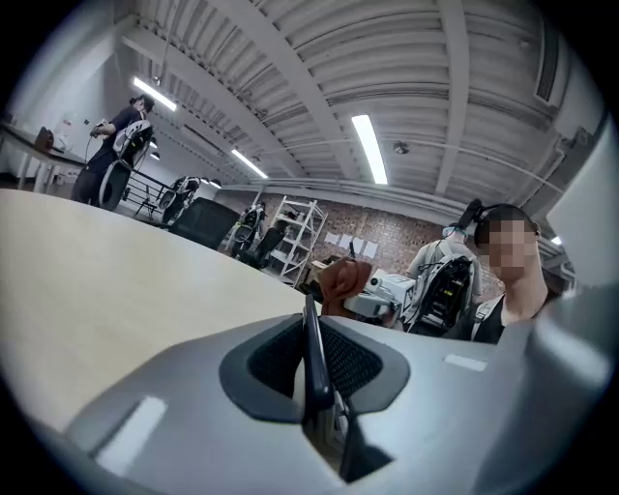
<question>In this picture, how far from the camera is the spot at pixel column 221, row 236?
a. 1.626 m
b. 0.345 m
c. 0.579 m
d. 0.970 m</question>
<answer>d</answer>
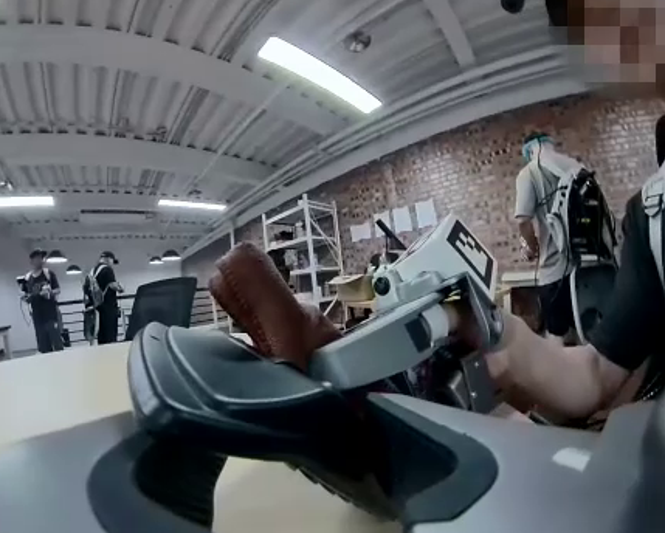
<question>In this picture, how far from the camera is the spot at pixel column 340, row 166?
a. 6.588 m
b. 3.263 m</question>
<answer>b</answer>
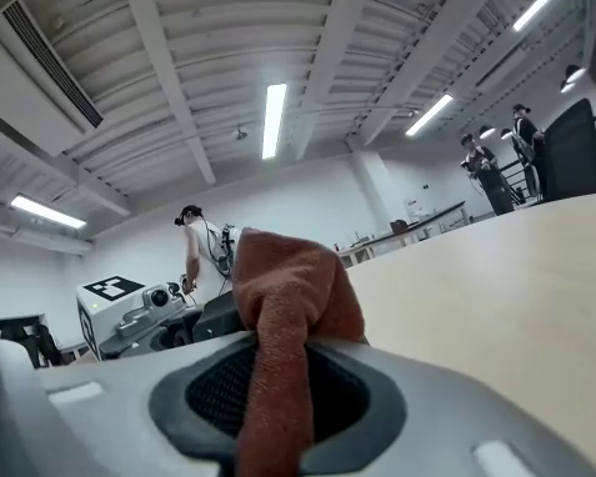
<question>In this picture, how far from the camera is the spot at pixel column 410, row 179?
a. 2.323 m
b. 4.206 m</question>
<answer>b</answer>
